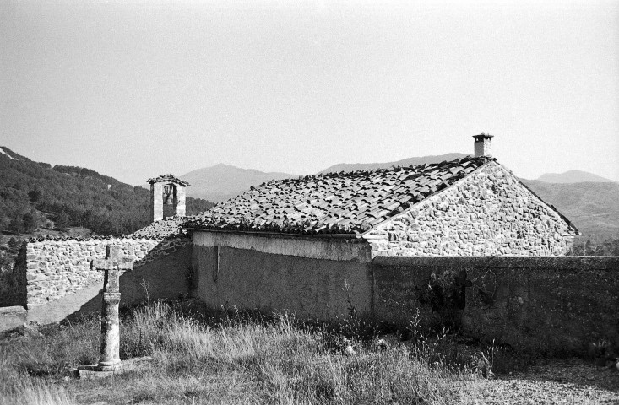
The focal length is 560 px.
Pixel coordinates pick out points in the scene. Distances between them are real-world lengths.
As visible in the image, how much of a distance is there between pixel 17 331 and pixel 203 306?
207 inches

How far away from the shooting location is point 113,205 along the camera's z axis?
43.5 m

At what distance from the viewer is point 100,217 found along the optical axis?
37.3 m

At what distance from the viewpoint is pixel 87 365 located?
395 inches

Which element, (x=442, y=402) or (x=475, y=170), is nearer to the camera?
(x=442, y=402)

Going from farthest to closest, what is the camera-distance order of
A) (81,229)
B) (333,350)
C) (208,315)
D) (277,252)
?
1. (81,229)
2. (208,315)
3. (277,252)
4. (333,350)

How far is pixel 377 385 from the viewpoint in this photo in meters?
6.91

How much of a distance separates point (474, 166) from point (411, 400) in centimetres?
733

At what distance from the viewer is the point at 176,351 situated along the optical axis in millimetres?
10312

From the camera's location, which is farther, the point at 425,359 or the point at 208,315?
the point at 208,315

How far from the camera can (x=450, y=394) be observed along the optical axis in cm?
636

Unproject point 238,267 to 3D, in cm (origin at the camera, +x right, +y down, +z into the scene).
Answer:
(-193, 176, 1527)

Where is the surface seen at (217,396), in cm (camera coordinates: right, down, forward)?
(-121, 254, 735)

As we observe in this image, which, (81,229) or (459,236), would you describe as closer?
(459,236)

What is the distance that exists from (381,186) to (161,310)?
22.3 feet

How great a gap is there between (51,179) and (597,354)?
47502 millimetres

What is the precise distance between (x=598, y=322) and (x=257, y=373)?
188 inches

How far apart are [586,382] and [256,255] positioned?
9.28 metres

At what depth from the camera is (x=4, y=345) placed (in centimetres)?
1414

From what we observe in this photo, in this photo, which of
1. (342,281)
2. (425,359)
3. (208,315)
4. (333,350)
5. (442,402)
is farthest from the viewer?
(208,315)

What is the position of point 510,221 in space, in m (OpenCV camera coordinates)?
(4.69, 0.44, 13.09)

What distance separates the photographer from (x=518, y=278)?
812cm

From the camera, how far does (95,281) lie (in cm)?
1783
